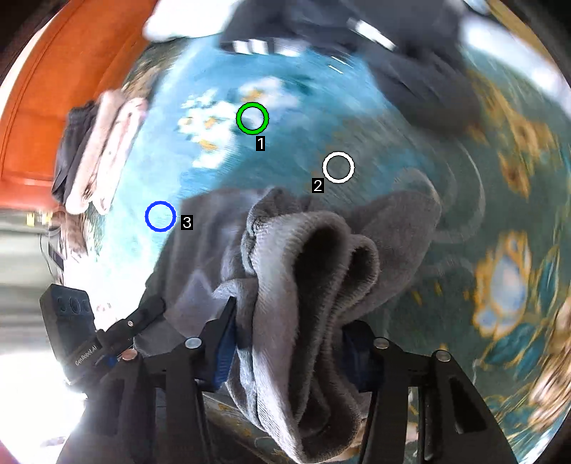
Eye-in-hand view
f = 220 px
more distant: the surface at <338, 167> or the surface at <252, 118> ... surface at <252, 118>
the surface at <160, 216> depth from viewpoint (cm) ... 29.6
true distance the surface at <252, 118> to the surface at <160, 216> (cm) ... 19.9
